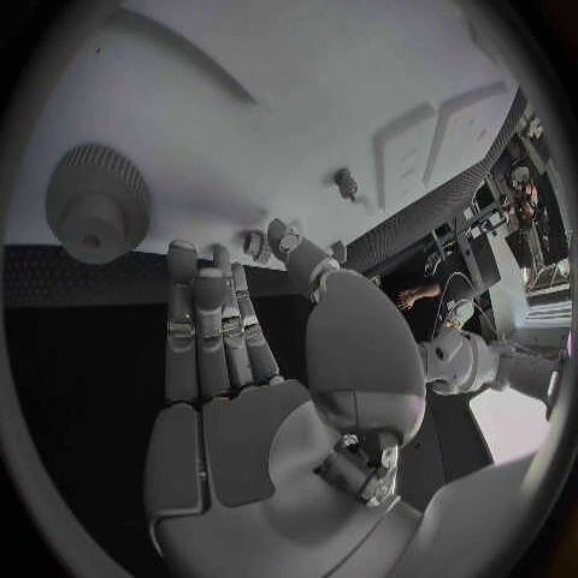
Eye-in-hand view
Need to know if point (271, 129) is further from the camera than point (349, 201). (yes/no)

no

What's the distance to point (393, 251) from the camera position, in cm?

50.8

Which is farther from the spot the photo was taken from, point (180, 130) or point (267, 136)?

point (267, 136)

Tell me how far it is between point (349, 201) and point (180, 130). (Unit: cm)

15.0

